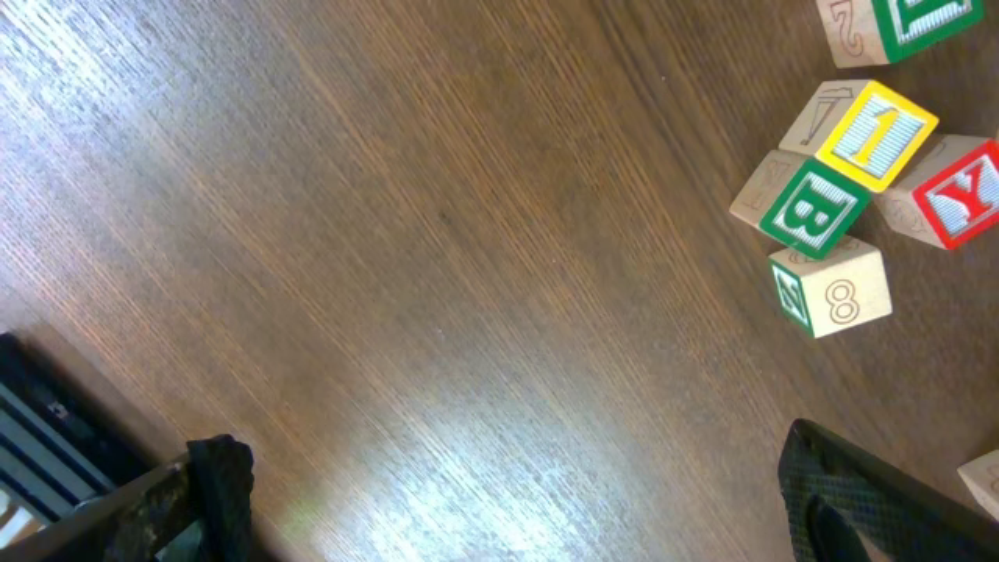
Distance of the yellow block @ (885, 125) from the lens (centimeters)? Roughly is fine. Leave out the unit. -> 18
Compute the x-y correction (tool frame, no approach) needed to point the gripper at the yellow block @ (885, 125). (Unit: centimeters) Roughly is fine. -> 14 to the right, 4 up
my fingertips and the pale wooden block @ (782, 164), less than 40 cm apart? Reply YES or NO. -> YES
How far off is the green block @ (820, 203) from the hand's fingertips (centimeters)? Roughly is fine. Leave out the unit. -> 16
